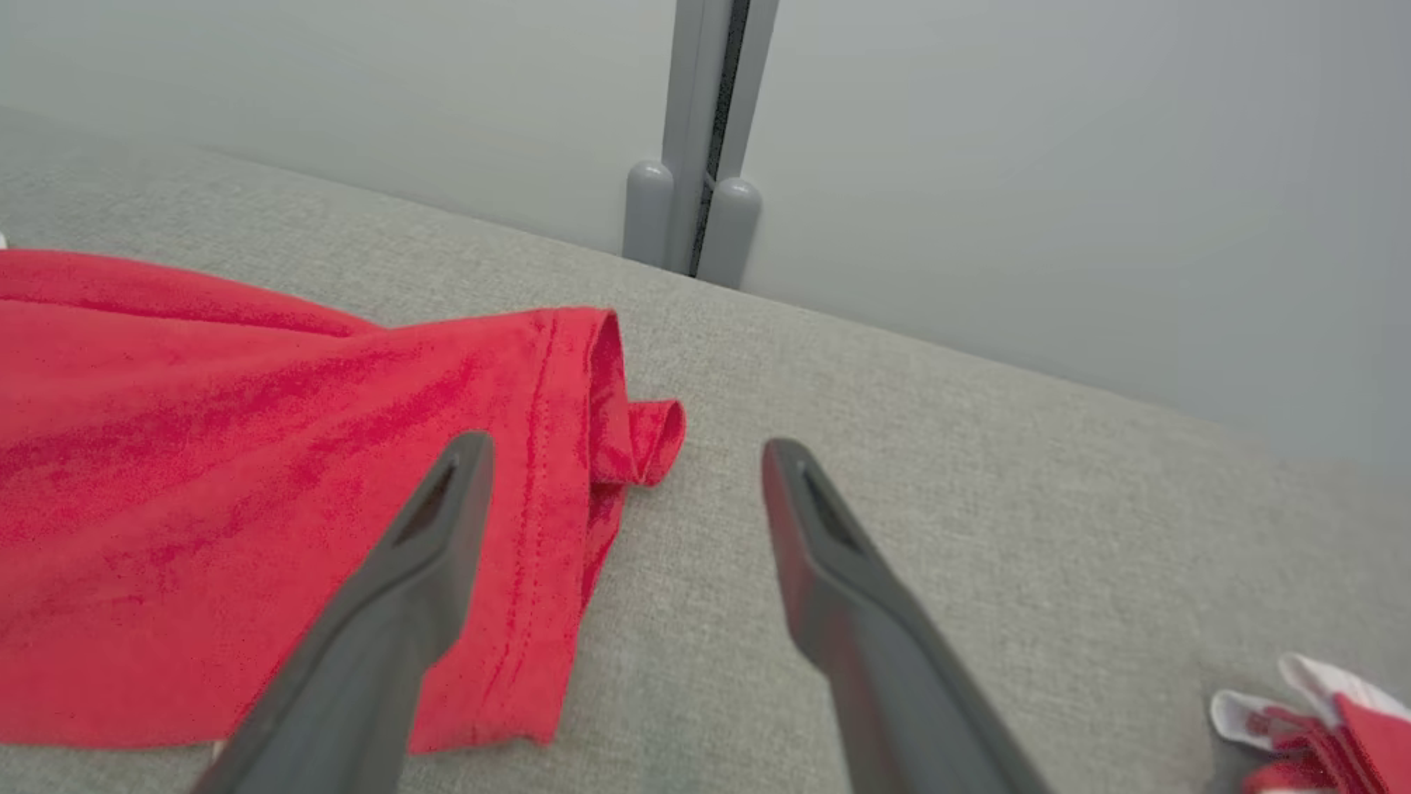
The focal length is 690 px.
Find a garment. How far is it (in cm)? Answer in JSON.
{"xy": [90, 481], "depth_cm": 17.5}
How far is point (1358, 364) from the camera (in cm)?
45.7
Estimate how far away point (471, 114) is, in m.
0.556
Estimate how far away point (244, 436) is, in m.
0.182
